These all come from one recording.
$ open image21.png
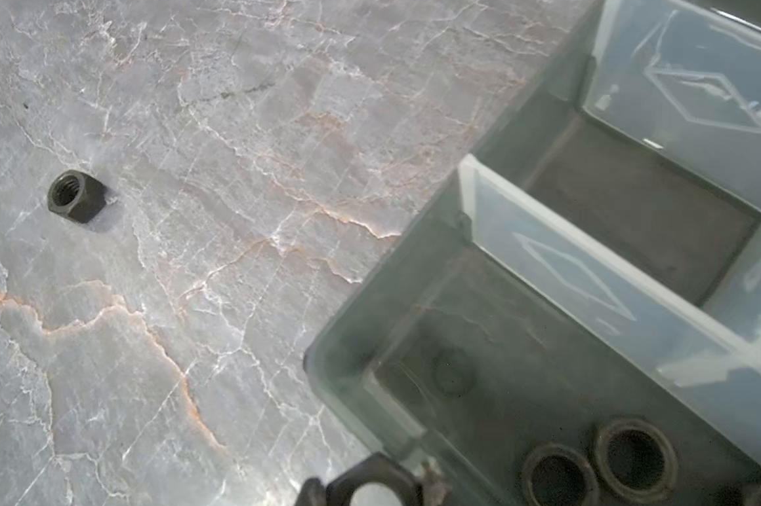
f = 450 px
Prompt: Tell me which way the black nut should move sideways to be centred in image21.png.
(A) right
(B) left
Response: (A) right

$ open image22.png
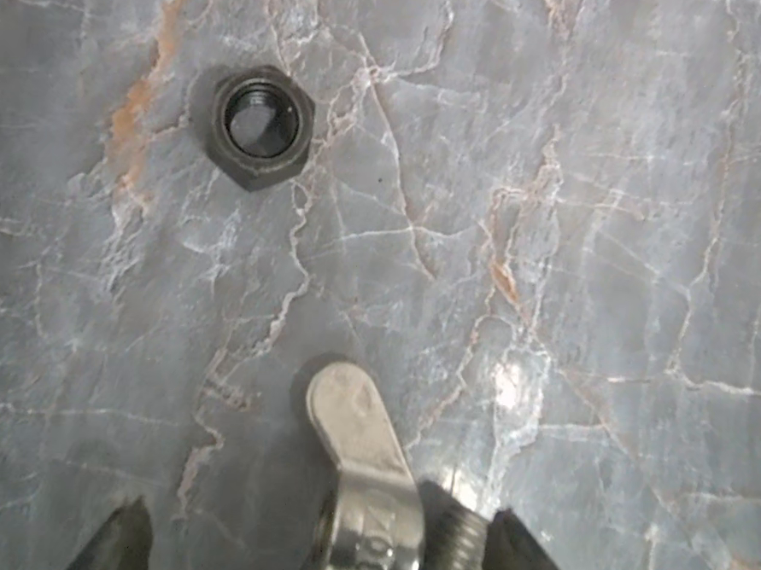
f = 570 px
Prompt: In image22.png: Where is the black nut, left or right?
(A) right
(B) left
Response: (B) left

